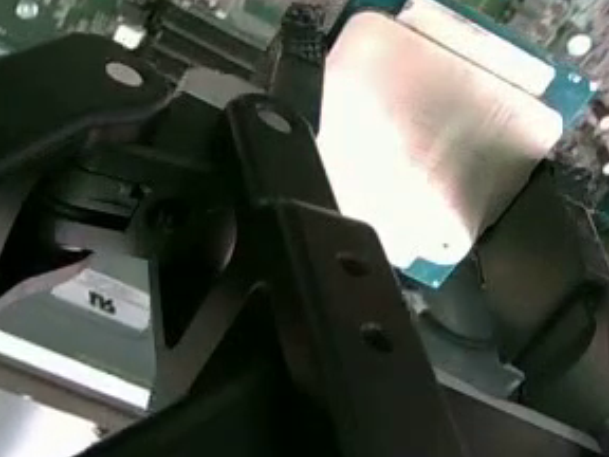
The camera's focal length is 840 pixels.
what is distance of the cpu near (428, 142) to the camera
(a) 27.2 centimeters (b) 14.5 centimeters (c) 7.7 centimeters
b
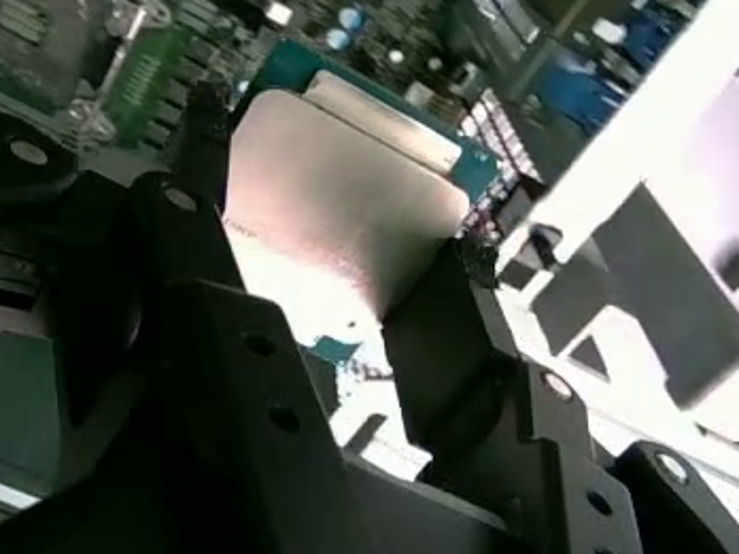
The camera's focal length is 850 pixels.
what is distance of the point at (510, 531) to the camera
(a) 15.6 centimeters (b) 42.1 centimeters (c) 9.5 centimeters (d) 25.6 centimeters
c
